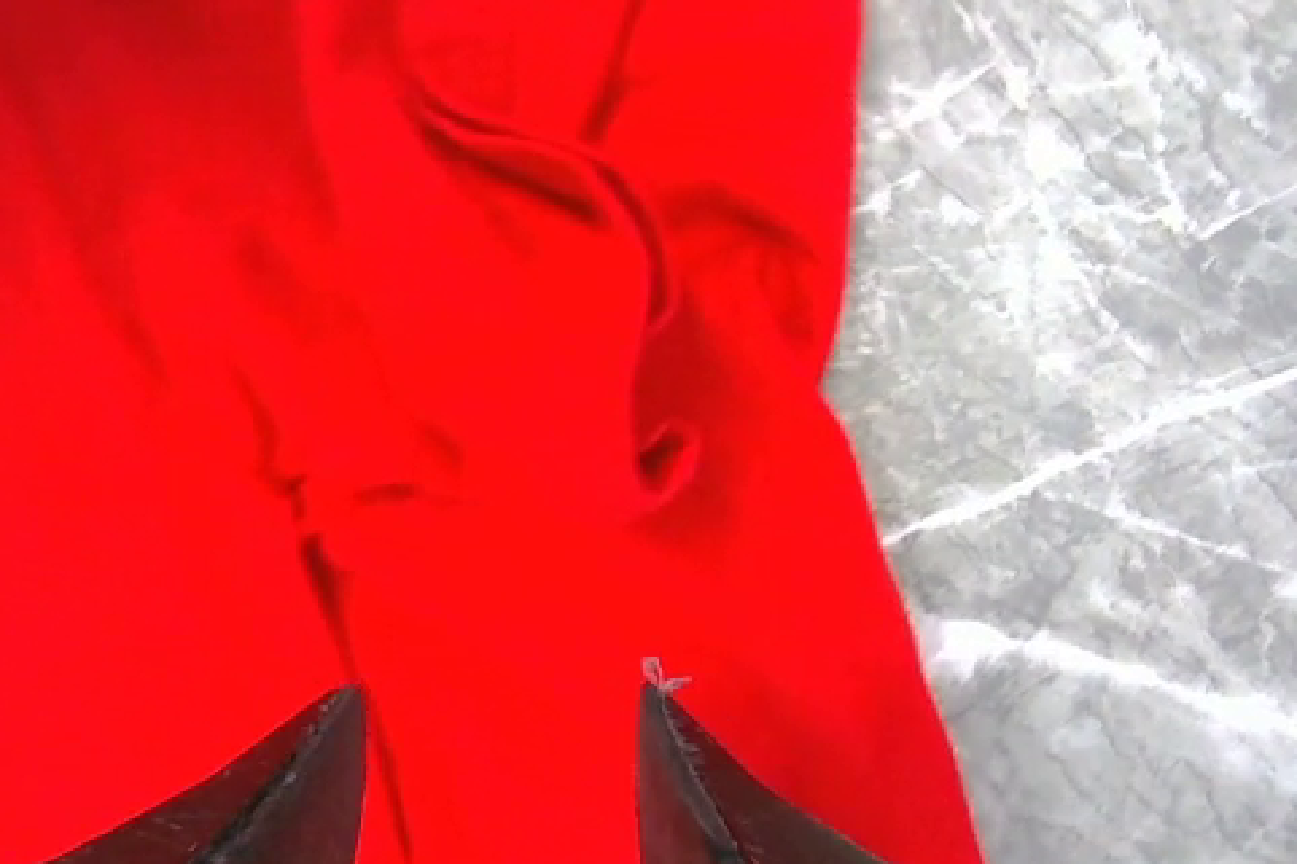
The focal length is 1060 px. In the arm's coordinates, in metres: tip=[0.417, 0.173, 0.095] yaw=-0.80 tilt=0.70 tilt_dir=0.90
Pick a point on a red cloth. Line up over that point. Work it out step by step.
Red cloth: pixel (262, 324)
Spot straight below the gripper: (541, 623)
Offset right in the image ≈ -0.055 m
Offset up in the image ≈ 0.058 m
Image right, in the arm's axes = (cos(yaw), sin(yaw)) = (cos(-0.80), sin(-0.80)) = (0.697, -0.717)
Image up, in the arm's axes = (-sin(yaw), cos(yaw)) = (0.717, 0.697)
Move = offset right × image right + offset up × image up = -0.055 × (0.697, -0.717) + 0.058 × (0.717, 0.697) = (0.003, 0.080) m
New position = tip + move = (0.417, 0.173) + (0.003, 0.080) = (0.420, 0.253) m
Distance to move = √(0.003² + 0.080²) = 0.080 m
Lined up already (within 0.02 m)? 0.080 ≥ 0.02, so no
